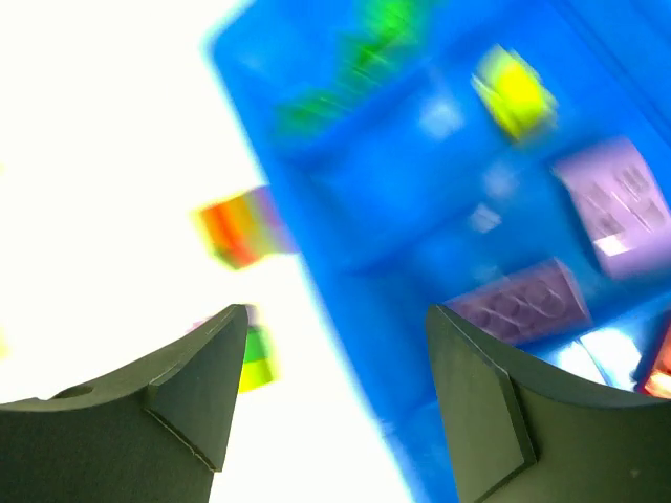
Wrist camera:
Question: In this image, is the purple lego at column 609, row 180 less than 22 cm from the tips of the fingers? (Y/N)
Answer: Y

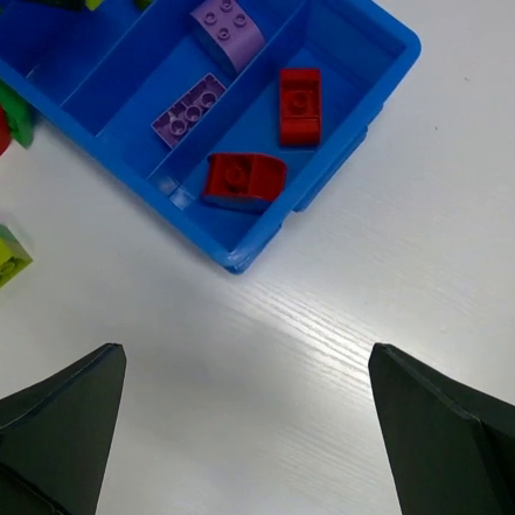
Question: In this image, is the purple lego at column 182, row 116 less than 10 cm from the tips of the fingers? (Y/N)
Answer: N

